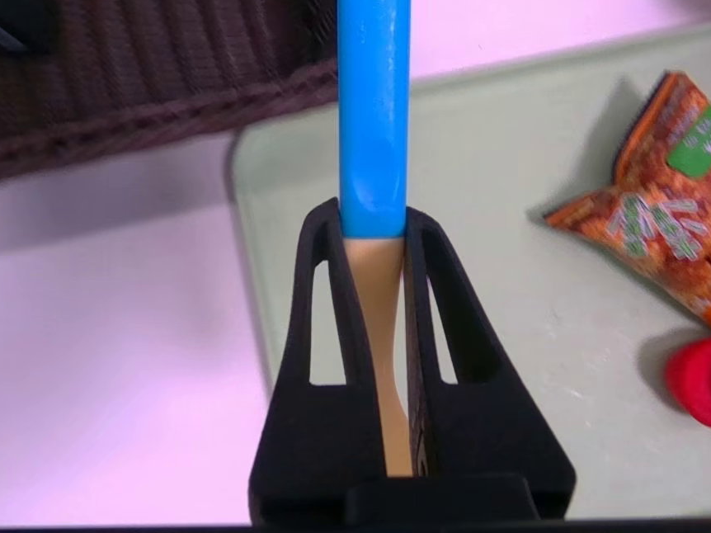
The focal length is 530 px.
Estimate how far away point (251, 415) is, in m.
0.29
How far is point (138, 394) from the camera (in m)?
0.29
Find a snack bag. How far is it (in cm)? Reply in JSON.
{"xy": [701, 216], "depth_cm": 24.6}
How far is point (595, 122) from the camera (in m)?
0.30
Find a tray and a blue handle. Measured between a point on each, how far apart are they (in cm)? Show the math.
Tray: pixel (518, 127), depth: about 30.2 cm
Blue handle: pixel (368, 115), depth: about 10.2 cm
Difference across the image: about 10.7 cm
Depth difference = 30.2 - 10.2 = 20.0 cm
Distance = sqrt(difference across the image^2 + depth difference^2) = sqrt(10.7^2 + 20.0^2) = 22.7 cm
